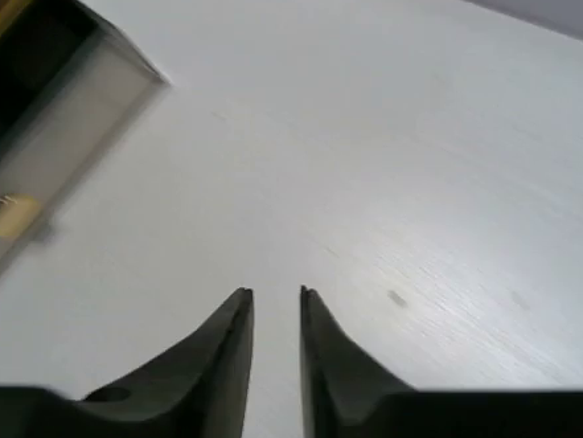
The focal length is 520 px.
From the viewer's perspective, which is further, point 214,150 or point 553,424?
point 214,150

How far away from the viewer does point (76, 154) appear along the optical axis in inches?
18.35

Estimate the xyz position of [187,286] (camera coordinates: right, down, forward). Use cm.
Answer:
(-7.8, 5.1, 38.7)

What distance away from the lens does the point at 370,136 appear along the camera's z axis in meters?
0.379

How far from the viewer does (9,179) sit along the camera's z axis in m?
0.483

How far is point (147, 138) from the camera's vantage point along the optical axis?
446 mm

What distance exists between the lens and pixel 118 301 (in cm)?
40.2

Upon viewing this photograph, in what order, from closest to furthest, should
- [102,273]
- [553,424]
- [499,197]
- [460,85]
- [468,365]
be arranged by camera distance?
[553,424]
[468,365]
[499,197]
[460,85]
[102,273]

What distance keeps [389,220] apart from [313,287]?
6.9cm

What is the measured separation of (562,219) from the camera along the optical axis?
1.043 feet

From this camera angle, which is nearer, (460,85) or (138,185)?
(460,85)

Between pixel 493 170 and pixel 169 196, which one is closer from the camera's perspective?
pixel 493 170

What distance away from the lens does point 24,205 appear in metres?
0.418

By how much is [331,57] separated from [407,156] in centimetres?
10.8

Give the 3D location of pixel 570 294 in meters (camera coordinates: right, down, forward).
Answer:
(0.166, 0.045, 0.303)

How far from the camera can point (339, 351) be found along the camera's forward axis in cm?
9.6

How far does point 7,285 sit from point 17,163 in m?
0.117

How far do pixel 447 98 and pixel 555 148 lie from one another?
3.18 inches

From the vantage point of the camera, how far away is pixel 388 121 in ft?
1.243

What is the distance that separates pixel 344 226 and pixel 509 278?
11.3 centimetres

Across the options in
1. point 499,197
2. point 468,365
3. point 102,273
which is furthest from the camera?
point 102,273

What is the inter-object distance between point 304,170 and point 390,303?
0.389 ft

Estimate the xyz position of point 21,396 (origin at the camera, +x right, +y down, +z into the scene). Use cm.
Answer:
(-1.7, 1.1, 3.3)
